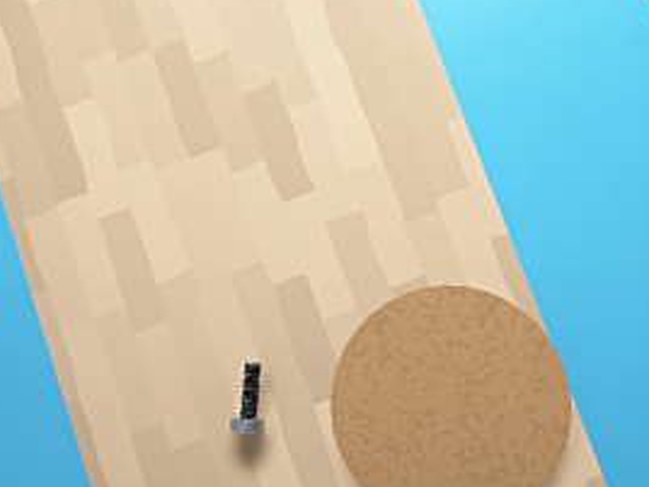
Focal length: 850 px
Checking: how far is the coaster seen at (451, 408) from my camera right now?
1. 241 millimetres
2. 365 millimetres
2
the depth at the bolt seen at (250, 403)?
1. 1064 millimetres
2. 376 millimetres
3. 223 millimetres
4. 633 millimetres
2
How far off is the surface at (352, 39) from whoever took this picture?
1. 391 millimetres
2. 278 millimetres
1
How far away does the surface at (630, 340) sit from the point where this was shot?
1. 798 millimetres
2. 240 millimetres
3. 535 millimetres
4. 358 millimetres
4
